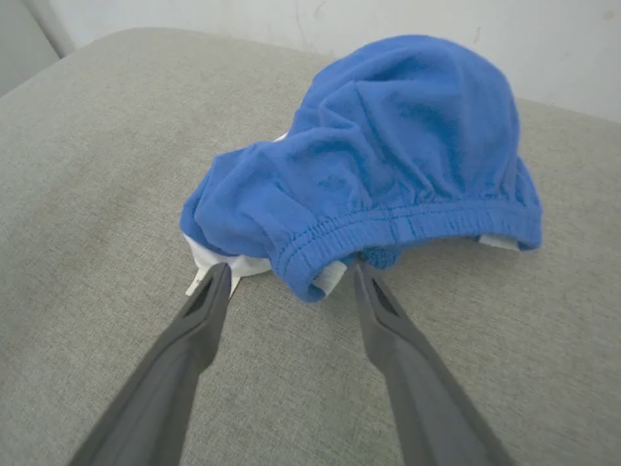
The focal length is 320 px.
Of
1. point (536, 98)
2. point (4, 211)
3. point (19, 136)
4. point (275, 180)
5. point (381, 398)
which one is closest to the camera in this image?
point (275, 180)

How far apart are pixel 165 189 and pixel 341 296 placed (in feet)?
0.490

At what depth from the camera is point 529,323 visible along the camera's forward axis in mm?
168

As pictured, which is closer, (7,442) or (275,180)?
(275,180)

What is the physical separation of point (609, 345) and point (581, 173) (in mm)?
135

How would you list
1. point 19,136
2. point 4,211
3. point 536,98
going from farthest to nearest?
1. point 536,98
2. point 19,136
3. point 4,211

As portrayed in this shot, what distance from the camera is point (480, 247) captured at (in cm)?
19.4

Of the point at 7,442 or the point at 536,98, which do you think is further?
the point at 536,98

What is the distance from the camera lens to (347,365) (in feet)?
0.526

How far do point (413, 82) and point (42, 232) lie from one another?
0.259m

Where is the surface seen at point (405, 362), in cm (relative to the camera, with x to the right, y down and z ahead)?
(2.1, 2.9, 7.3)

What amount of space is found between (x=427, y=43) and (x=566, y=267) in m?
0.151

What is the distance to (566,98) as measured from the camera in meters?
0.411

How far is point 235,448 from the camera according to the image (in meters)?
0.147

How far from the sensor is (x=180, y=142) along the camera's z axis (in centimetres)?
26.2

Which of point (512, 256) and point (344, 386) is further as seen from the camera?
point (512, 256)

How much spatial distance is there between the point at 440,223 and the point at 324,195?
0.047m

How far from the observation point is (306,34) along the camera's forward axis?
51.1 cm

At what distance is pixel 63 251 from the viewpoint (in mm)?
208

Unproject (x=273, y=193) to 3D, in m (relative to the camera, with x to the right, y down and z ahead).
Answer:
(-0.015, -0.016, 0.130)

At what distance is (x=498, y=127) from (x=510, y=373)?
114 millimetres

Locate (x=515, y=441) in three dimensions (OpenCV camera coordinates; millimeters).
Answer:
(90, 92, 141)

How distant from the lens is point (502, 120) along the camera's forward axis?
13.0cm
